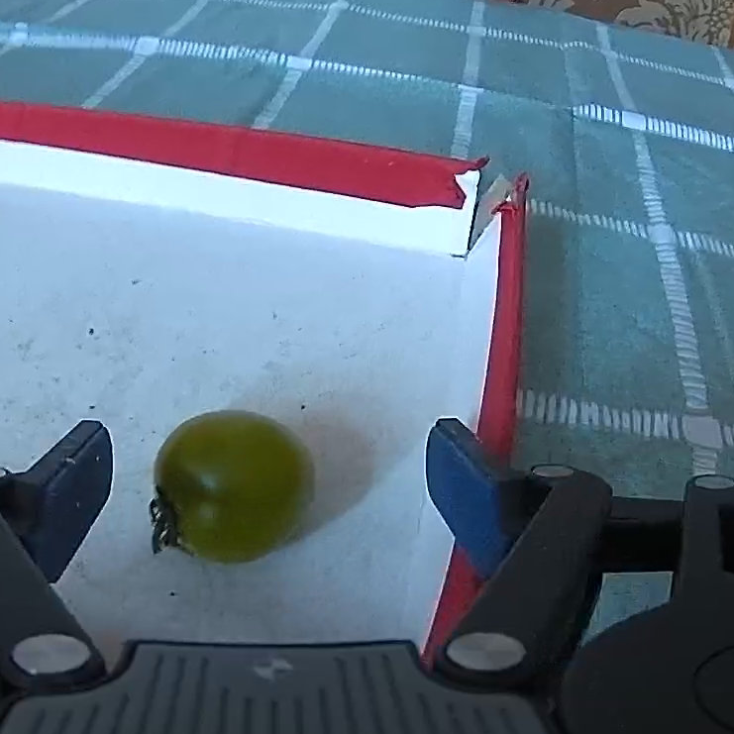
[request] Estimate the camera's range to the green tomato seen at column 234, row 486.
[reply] Close to 15.0 centimetres.
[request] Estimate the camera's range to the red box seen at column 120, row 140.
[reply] Close to 26.9 centimetres.
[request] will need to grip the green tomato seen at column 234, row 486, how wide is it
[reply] About 3.5 centimetres across.
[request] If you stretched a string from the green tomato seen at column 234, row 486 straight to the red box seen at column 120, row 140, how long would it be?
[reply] Looks like 15.8 centimetres.
